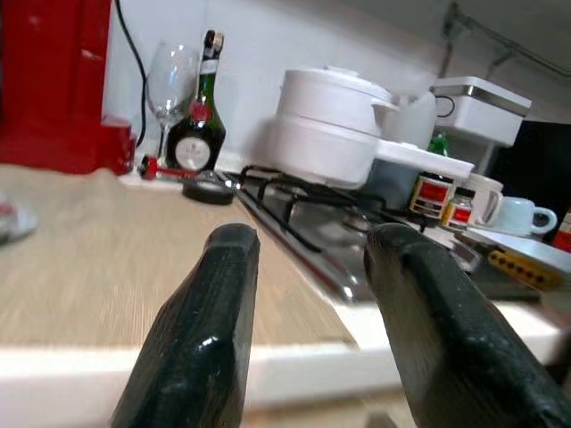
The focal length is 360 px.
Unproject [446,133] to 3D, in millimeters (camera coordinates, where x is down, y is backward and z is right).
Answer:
(-188, -887, 402)

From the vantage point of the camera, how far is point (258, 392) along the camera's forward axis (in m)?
0.208

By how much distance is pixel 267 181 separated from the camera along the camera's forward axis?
1.763 ft

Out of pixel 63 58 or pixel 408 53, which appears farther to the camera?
pixel 408 53

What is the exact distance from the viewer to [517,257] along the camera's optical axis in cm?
53.1

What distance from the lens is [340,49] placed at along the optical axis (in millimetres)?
820

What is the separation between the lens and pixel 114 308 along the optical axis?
0.664 ft

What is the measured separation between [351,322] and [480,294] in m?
0.206

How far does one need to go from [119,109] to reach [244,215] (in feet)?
1.106

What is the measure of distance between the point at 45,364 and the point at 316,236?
0.287m

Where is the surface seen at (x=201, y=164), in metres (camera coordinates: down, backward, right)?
(-0.078, -0.623, -0.143)

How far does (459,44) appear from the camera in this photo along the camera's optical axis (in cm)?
92.2

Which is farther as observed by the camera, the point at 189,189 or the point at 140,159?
the point at 140,159

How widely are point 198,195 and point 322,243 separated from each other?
190mm

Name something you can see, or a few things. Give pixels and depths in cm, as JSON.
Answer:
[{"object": "white pot", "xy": [327, 127], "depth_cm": 57.6}]

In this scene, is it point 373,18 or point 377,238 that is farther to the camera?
point 373,18

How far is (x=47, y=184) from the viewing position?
38.9 cm

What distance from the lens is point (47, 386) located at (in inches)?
6.28
